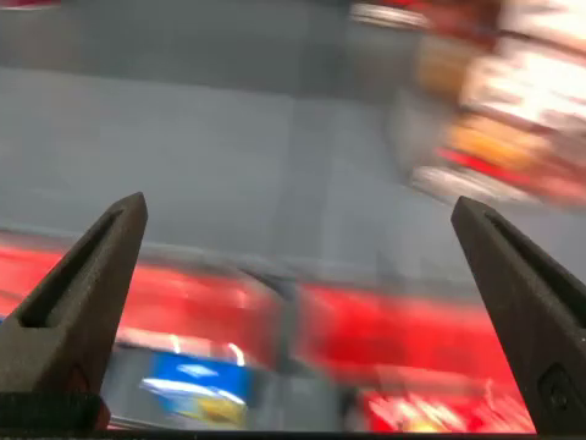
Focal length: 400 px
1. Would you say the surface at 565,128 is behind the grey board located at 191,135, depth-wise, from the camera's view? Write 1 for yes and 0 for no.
0
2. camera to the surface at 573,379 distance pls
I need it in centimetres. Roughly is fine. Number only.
8
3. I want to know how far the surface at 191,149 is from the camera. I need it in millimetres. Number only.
233
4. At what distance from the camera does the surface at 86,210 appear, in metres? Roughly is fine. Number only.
0.20
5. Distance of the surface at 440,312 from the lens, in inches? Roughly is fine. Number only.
7
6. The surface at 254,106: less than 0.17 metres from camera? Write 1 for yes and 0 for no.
0
